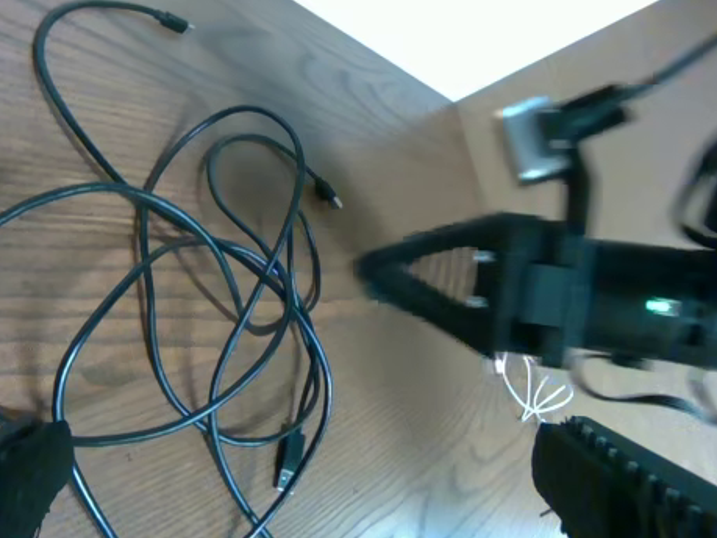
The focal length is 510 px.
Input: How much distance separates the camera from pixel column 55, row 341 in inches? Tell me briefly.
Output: Pixel column 55, row 341 sits about 9.1 inches away.
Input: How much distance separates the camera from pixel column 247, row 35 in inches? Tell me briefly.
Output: Pixel column 247, row 35 sits about 17.9 inches away.
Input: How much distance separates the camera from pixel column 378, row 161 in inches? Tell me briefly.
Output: Pixel column 378, row 161 sits about 24.6 inches away.
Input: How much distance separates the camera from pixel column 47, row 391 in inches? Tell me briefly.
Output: Pixel column 47, row 391 sits about 8.8 inches away.
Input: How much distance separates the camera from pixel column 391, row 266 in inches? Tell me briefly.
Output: Pixel column 391, row 266 sits about 10.5 inches away.
